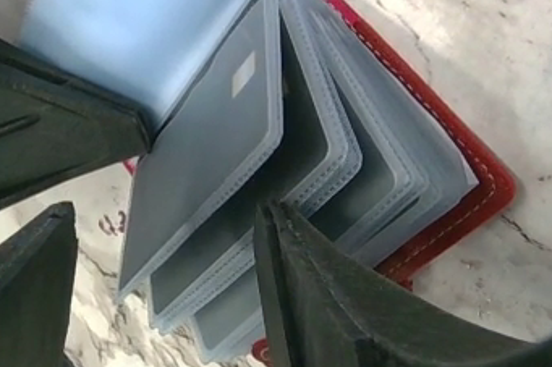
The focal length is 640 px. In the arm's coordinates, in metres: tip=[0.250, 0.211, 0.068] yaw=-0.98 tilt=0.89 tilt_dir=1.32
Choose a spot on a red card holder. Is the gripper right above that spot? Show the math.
Red card holder: pixel (492, 193)
Going straight down, the gripper lands at: (198, 204)
Gap right in the image ≈ 0.057 m
Gap up in the image ≈ 0.003 m
Image right, in the arm's axes = (cos(yaw), sin(yaw)) = (cos(-0.98), sin(-0.98)) = (0.557, -0.830)
Image up, in the arm's axes = (-sin(yaw), cos(yaw)) = (0.830, 0.557)
Move = gap right * image right + gap up * image up = 0.057 * (0.557, -0.830) + 0.003 * (0.830, 0.557) = (0.034, -0.046) m
New position = tip + move = (0.250, 0.211) + (0.034, -0.046) = (0.284, 0.165) m
Length of the move = sqrt(0.034^2 + (-0.046)^2) = 0.057 m
Lined up (within 0.02 m)? 0.057 >= 0.02, so no
